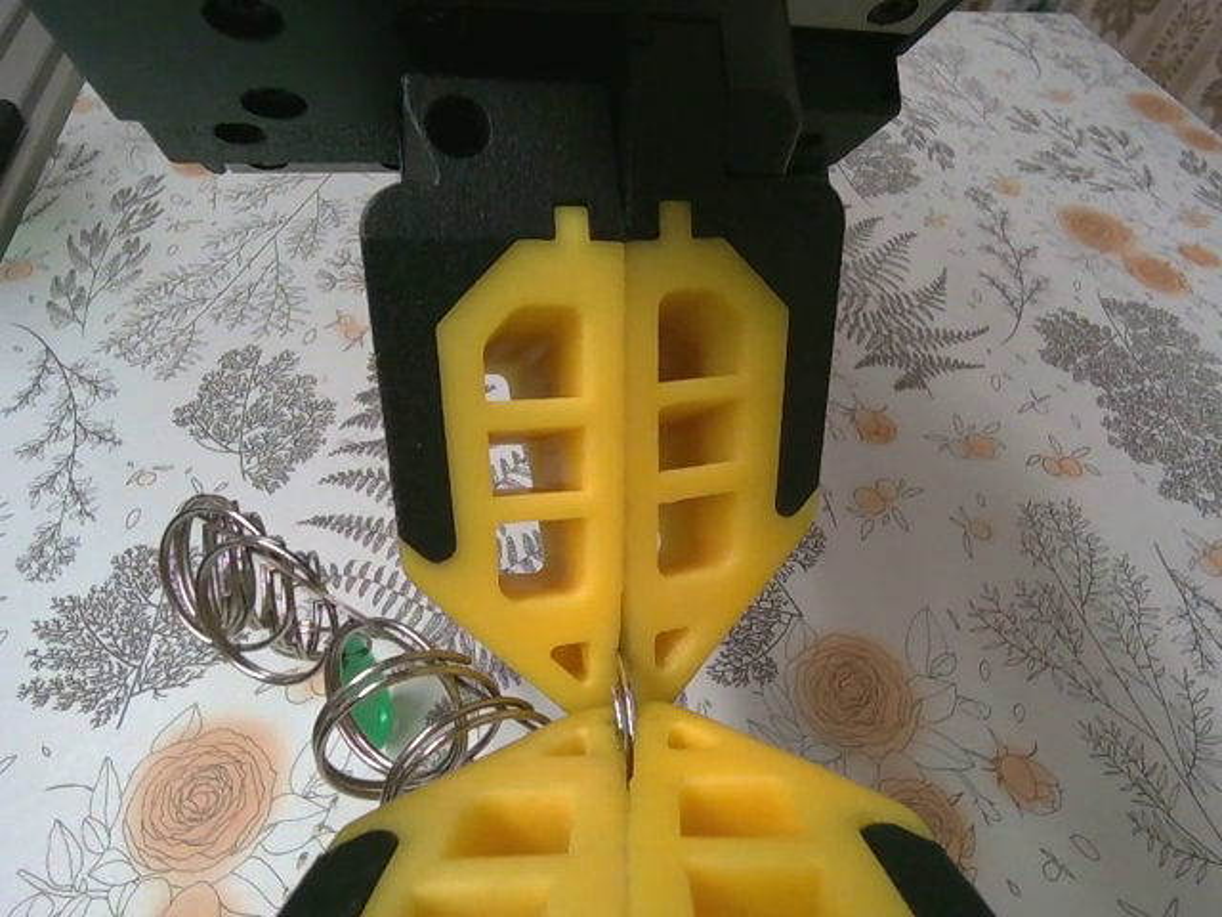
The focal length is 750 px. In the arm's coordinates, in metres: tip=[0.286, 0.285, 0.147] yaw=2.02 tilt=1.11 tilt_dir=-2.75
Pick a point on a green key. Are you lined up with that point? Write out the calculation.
Green key: at (375, 715)
Spot straight below the gripper: (567, 900)
Offset right in the image ~ -0.057 m
Offset up in the image ~ 0.045 m
Image right, in the arm's axes = (cos(yaw), sin(yaw)) = (cos(2.02), sin(2.02)) = (-0.434, 0.901)
Image up, in the arm's axes = (-sin(yaw), cos(yaw)) = (-0.901, -0.434)
Move = offset right * image right + offset up * image up = -0.057 * (-0.434, 0.901) + 0.045 * (-0.901, -0.434) = (-0.016, -0.071) m
Target = tip + move = (0.286, 0.285) + (-0.016, -0.071) = (0.270, 0.214) m
Length of the move = sqrt((-0.016)**2 + (-0.071)**2) = 0.073 m
Lined up (within 0.02 m)? 0.073 >= 0.02, so no
